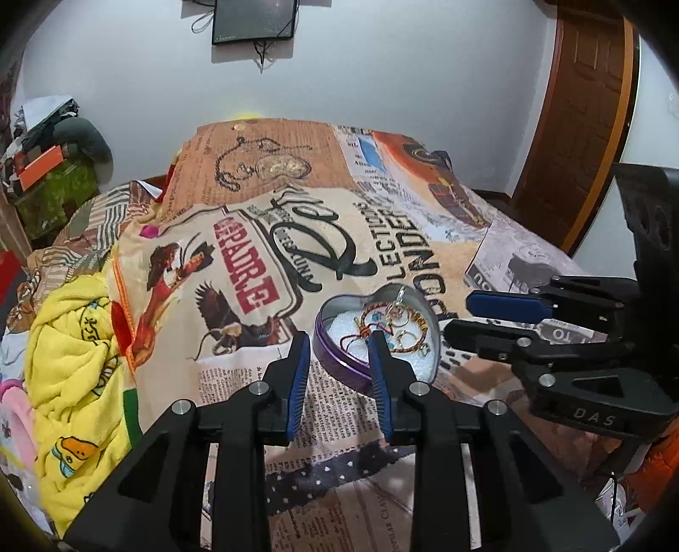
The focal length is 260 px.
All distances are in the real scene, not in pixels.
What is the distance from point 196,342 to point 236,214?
262 mm

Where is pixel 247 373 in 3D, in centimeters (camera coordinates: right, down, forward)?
(-7.6, 8.0, 19.1)

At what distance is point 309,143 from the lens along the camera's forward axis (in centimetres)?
64.2

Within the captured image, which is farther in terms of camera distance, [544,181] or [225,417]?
[544,181]

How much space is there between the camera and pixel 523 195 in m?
1.75

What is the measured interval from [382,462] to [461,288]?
21.9 centimetres

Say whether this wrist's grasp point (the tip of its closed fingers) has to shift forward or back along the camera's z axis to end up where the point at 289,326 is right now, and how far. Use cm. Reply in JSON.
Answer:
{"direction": "forward", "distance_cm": 9.4}

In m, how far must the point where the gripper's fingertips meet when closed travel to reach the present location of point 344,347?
0.06

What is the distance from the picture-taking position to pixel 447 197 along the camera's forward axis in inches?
23.08

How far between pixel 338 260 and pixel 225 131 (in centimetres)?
55.4

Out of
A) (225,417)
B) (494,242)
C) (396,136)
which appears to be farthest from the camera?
(396,136)

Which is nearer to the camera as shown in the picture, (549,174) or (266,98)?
(266,98)

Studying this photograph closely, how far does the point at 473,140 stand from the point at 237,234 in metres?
1.91

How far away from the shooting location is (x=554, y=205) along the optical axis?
1436mm

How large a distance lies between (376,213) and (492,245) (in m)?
0.18

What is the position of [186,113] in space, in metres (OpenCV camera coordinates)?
(-0.822, -0.856, 1.014)

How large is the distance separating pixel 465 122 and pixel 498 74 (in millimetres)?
503

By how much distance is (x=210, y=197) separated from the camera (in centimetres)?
44.3

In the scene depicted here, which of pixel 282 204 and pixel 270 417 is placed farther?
pixel 282 204

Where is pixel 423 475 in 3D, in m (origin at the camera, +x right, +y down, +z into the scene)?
(0.020, 0.049, 0.047)

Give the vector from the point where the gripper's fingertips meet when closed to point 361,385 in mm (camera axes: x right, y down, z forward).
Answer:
(15, 47, 47)

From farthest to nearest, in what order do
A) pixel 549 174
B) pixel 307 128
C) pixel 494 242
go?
pixel 549 174 > pixel 307 128 > pixel 494 242

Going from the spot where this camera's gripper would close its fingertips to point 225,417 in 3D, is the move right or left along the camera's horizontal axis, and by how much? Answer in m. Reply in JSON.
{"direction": "left", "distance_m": 0.034}

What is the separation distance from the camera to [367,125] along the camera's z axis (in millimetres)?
1357

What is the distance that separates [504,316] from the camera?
5.66 inches

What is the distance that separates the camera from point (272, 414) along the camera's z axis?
72 millimetres

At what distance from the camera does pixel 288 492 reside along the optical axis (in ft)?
0.42
